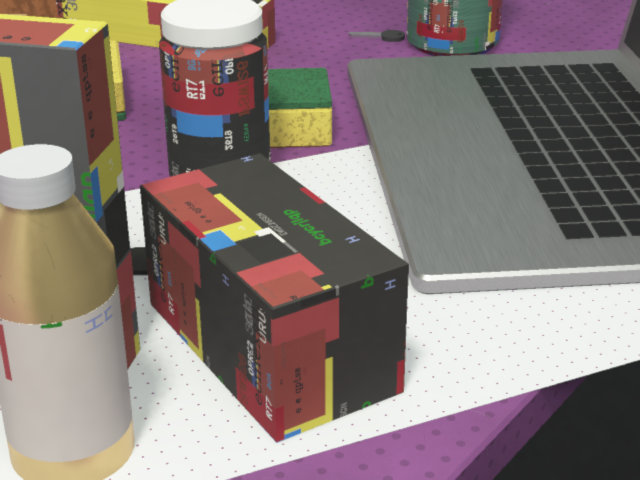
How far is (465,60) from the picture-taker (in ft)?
2.911

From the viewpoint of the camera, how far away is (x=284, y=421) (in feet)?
1.656

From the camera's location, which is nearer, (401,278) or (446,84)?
(401,278)

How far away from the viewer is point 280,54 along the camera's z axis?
0.935 m

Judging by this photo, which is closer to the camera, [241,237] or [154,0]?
[241,237]

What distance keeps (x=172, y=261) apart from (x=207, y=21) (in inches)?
6.77

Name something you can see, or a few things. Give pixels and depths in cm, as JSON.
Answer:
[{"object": "bottle", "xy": [59, 326], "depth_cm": 44.4}, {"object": "box", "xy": [276, 293], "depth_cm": 48.3}]

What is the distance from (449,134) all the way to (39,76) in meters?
0.361

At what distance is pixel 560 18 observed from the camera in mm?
1010

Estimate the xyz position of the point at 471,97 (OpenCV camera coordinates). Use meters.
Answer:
(0.109, -0.102, 0.823)

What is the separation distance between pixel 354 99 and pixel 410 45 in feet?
0.412

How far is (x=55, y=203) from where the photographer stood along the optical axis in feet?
1.424

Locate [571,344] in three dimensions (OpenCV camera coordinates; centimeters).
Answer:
(12.6, 5.2, 57.5)

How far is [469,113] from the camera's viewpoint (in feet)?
2.617

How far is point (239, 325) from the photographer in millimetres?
508

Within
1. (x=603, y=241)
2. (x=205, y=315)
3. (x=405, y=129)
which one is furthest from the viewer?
(x=405, y=129)

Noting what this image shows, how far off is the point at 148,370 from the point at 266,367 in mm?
87

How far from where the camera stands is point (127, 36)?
0.955 meters
